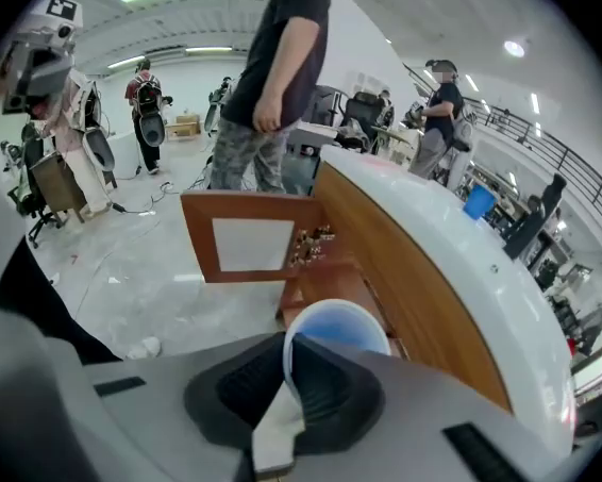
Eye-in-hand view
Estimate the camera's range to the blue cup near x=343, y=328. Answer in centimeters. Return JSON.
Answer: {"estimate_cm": 11.7}
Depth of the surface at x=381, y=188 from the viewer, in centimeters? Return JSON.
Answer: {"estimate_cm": 16.8}
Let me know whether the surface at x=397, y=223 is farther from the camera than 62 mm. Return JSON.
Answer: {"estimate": true}
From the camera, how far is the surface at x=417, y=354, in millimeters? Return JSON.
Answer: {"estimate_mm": 103}
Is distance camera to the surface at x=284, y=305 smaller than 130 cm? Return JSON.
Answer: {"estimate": true}
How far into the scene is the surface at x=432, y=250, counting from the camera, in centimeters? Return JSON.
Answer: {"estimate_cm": 11.3}
